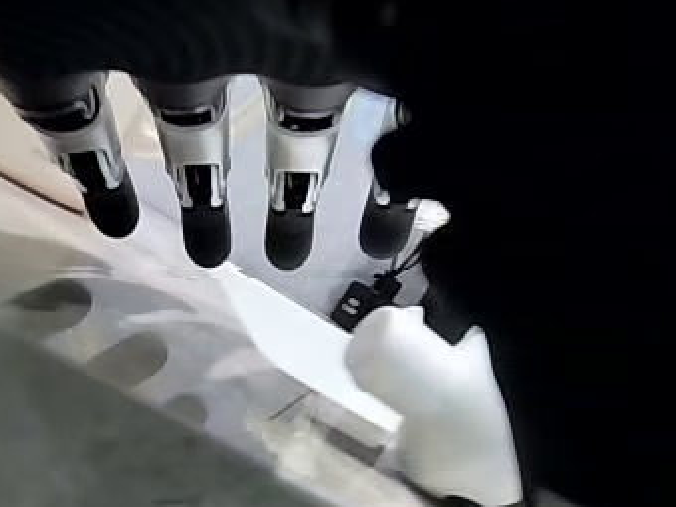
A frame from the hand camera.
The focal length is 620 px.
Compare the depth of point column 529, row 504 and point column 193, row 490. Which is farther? Point column 193, row 490
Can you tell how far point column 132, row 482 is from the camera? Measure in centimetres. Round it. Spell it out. Nine centimetres
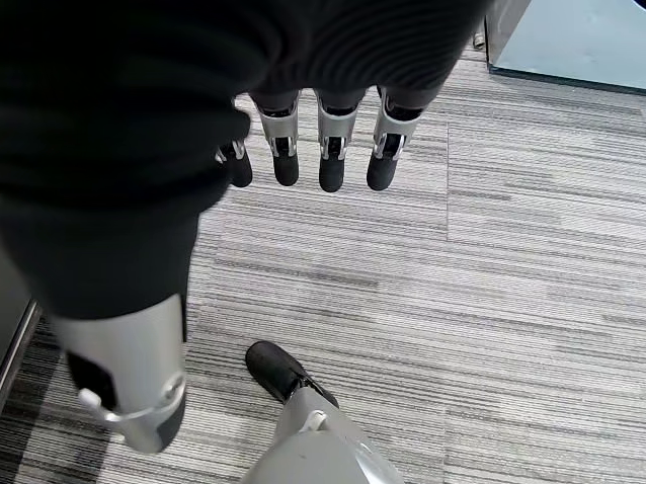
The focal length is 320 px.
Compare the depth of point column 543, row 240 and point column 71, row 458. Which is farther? Point column 543, row 240
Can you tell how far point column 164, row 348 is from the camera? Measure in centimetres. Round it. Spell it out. Eight centimetres
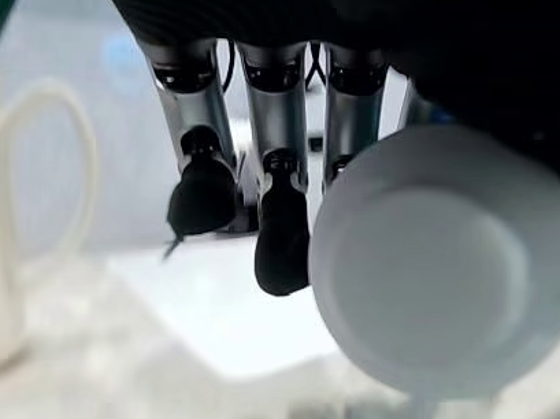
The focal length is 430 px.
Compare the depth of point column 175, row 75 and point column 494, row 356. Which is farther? Point column 175, row 75
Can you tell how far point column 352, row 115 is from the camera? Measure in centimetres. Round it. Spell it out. Twelve centimetres
